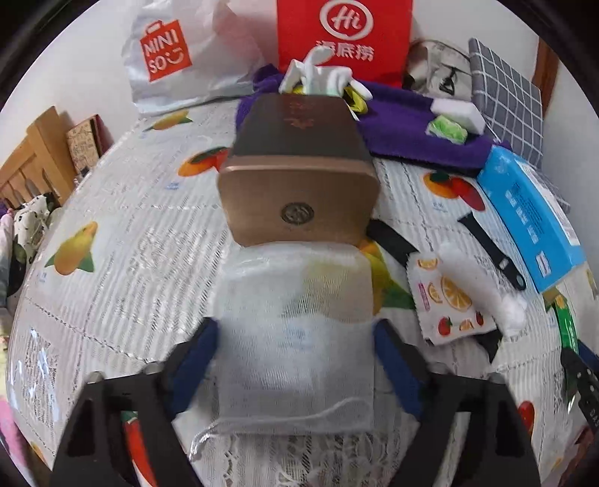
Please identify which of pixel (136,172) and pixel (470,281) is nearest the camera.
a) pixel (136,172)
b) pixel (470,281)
b
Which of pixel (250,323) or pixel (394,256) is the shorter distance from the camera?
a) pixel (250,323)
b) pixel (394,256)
a
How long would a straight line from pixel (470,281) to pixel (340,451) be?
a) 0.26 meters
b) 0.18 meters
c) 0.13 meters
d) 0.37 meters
c
